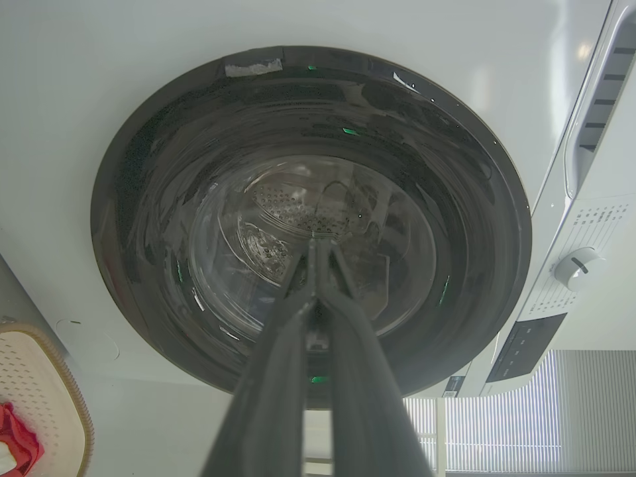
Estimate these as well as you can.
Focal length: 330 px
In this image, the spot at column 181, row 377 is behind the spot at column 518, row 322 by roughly 109 mm.
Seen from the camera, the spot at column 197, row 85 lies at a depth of 275 mm.
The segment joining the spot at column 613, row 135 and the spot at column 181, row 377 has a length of 714 mm.
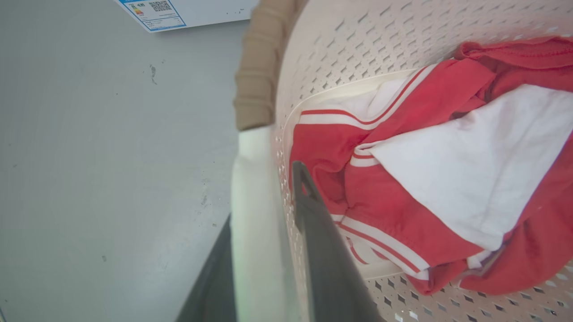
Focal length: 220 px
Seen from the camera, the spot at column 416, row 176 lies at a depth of 177 mm.
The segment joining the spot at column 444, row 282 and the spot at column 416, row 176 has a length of 102 mm.
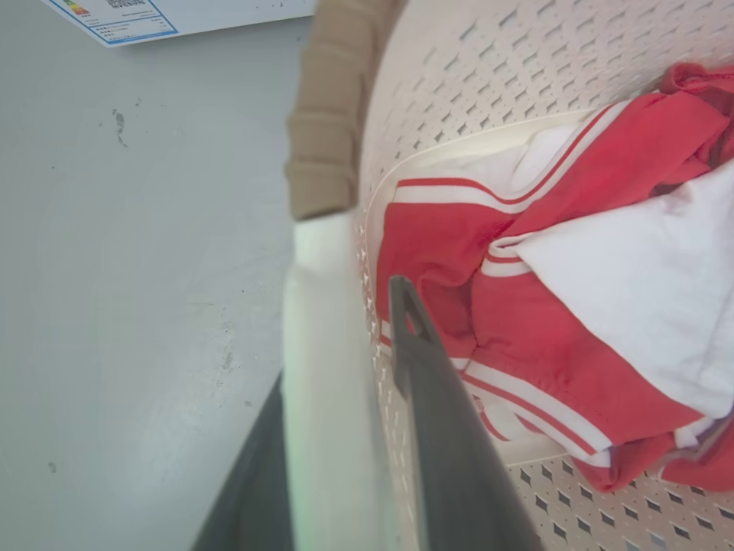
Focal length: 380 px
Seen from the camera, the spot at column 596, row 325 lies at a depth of 175 mm.
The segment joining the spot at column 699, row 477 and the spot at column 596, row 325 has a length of 100 mm.
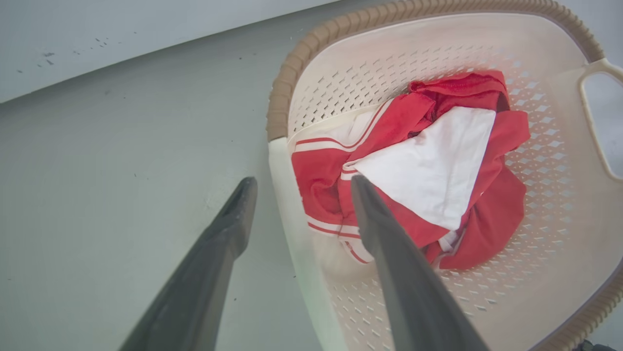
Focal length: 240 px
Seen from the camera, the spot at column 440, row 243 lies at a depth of 247 mm.
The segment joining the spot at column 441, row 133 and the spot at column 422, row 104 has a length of 39 mm.
